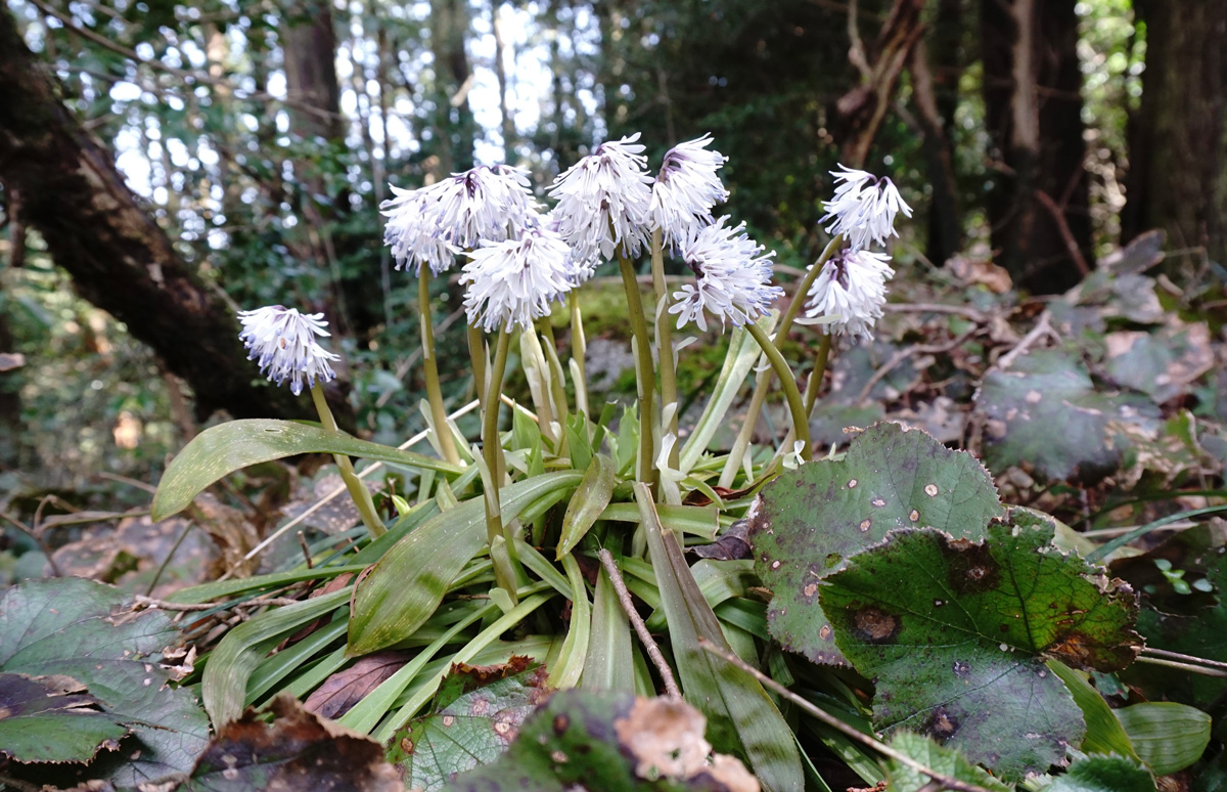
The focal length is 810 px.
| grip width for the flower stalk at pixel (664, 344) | 0.5 centimeters |
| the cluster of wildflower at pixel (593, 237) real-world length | 20.1 centimeters |
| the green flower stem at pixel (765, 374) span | 10.2 centimeters |
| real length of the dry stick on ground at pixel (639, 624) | 4.6 centimeters |
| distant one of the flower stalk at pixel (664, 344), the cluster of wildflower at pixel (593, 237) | the flower stalk |
